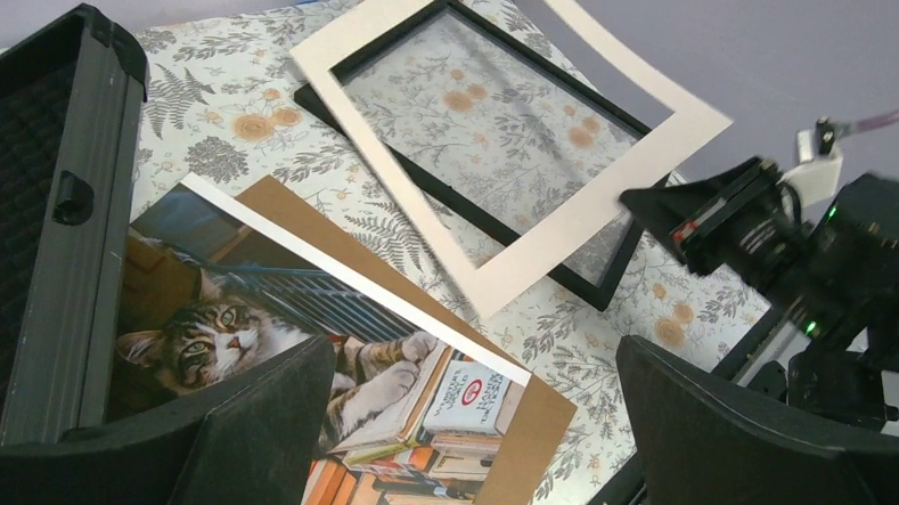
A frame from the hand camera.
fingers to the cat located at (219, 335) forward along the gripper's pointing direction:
15 cm
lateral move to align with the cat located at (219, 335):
left: 23 cm
